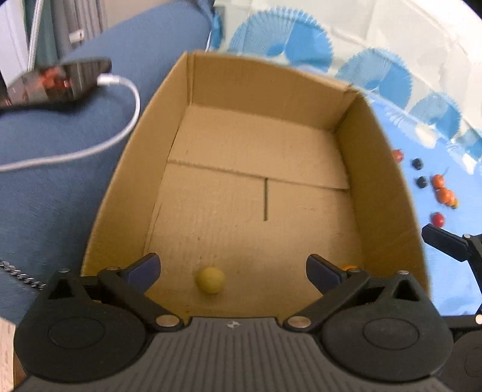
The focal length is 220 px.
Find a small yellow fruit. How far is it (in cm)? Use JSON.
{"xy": [210, 279], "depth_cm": 20.7}
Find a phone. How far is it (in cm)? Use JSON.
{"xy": [67, 86], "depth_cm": 14.2}
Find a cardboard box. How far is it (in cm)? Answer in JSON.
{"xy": [250, 166], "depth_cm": 29.9}
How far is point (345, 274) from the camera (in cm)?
9.4
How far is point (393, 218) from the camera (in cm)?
20.4
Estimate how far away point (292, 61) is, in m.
0.486
